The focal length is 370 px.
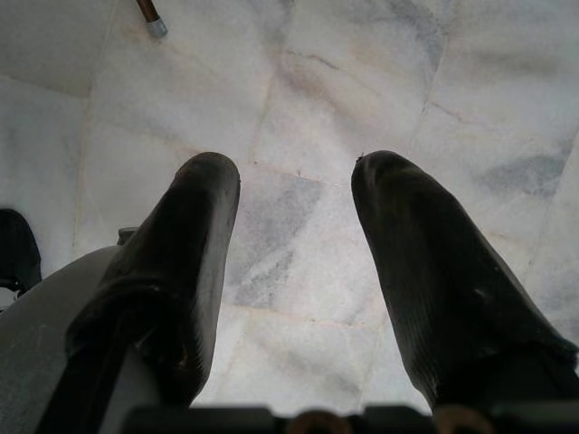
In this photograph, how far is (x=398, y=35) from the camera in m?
0.652

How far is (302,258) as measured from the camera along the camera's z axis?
66.3 cm

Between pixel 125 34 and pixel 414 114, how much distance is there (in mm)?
515

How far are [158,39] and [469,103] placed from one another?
1.861 feet

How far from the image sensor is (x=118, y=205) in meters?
0.606

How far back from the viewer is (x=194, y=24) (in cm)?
59.9

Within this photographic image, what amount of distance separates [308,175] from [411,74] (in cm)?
26.6

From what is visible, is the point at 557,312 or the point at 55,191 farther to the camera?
the point at 557,312

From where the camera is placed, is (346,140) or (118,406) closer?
(118,406)

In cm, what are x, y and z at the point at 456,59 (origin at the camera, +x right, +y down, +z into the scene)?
(31.5, -27.9, 67.4)

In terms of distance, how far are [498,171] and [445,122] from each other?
0.148 metres

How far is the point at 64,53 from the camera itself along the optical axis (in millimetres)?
575

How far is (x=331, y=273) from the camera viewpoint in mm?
672

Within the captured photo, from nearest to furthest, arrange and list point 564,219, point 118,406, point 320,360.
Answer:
1. point 118,406
2. point 320,360
3. point 564,219

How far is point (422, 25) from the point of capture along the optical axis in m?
0.657

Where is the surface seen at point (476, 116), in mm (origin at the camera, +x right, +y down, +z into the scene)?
(360, -177, 690)

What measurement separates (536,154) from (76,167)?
85.0cm

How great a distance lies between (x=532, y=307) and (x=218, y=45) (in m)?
0.628

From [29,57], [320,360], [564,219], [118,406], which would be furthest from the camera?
[564,219]

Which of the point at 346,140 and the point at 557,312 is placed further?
the point at 557,312

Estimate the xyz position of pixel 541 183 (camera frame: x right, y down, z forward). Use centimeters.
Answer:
(51.0, -5.1, 72.3)

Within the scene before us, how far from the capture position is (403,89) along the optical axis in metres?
0.662

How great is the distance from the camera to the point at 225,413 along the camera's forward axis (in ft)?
0.196
